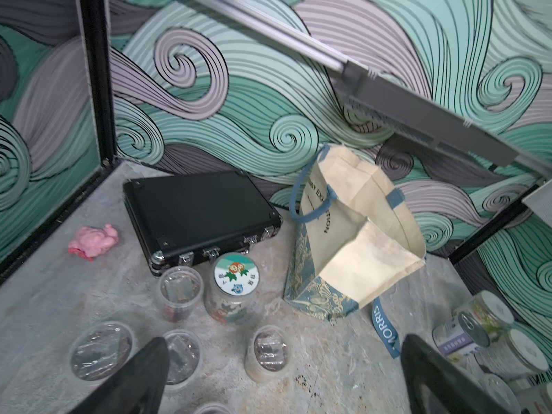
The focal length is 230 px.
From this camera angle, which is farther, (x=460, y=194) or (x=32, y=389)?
(x=460, y=194)

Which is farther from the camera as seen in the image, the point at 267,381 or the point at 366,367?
the point at 366,367

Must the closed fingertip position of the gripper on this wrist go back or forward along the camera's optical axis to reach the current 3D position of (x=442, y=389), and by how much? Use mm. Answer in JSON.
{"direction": "back", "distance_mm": 27}

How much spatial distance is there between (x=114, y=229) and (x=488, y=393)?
0.768 meters

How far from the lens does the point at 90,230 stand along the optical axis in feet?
1.337

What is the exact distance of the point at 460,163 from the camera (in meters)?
0.657

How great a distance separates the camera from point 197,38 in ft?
1.608

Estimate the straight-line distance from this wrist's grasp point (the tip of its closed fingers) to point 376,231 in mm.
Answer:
292

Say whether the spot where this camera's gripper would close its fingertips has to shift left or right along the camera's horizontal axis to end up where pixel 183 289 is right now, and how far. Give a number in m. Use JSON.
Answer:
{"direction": "left", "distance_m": 0.145}

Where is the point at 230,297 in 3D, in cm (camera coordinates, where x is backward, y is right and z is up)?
(-35.6, -6.9, -12.9)

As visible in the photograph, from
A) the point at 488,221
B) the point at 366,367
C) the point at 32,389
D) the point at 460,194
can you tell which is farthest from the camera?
the point at 488,221

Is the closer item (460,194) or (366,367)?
(366,367)

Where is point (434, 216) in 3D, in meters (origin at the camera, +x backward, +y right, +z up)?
(-0.768, 0.541, -0.030)

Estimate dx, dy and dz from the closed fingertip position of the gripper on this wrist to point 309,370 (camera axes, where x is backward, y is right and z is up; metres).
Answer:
(-0.304, 0.056, -0.216)

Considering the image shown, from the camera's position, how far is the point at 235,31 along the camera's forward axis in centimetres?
48.0

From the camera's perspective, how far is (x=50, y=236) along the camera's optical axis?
41.3cm

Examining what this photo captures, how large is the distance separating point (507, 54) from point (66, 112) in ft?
2.990

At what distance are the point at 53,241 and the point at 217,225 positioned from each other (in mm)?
267

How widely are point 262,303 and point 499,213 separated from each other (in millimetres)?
847

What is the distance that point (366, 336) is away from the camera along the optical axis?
0.485 m

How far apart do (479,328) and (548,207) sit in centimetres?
40.1

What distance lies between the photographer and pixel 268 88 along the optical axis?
54.3 centimetres

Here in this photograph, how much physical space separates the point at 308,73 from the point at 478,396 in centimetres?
56.9

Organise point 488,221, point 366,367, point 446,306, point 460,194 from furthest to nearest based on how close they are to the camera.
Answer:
point 488,221 > point 460,194 > point 446,306 > point 366,367

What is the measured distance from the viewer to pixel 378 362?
0.453 m

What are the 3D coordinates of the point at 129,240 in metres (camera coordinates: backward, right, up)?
(-0.449, -0.276, -0.060)

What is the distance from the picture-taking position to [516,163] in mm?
651
